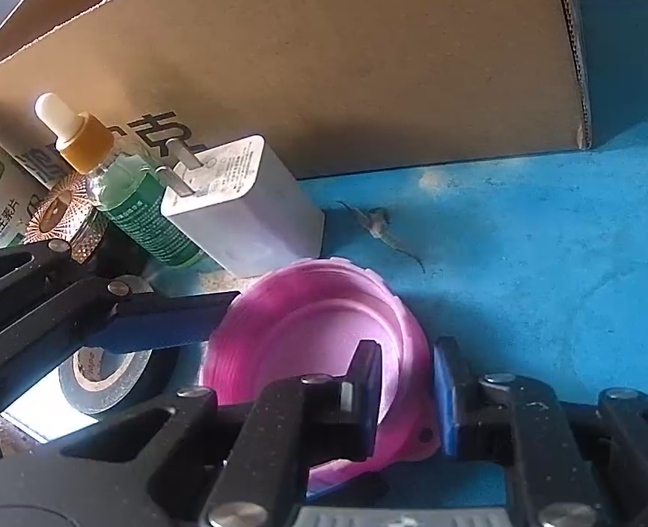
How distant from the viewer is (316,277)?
174mm

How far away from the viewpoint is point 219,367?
0.17 meters

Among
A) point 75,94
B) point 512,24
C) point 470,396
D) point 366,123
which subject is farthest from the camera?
point 75,94

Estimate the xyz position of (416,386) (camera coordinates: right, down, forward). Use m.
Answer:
(0.024, 0.032, 0.144)

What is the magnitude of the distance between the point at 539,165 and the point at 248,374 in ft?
0.42

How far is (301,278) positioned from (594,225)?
0.328 feet

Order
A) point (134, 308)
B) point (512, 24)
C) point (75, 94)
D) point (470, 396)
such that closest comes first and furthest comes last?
point (470, 396)
point (512, 24)
point (134, 308)
point (75, 94)

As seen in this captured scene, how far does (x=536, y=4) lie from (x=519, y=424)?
4.76 inches

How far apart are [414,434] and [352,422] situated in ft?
0.18

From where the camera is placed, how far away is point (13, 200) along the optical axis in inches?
10.74

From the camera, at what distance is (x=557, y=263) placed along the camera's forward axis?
17.5 cm

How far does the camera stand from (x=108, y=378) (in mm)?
231

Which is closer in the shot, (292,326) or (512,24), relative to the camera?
(512,24)

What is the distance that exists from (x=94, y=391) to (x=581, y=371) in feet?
0.64

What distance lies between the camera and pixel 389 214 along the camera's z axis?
22.0 cm

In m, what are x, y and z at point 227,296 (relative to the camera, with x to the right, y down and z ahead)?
(-0.032, 0.011, 0.185)

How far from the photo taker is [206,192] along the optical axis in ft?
0.66

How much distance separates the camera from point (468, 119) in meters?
0.19

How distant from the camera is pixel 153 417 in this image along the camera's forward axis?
0.09m

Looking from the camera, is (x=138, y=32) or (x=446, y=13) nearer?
(x=446, y=13)

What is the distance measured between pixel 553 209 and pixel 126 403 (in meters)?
0.19

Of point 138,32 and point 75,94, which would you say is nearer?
point 138,32

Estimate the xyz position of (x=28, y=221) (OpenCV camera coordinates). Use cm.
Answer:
(-16.6, -2.0, 28.1)
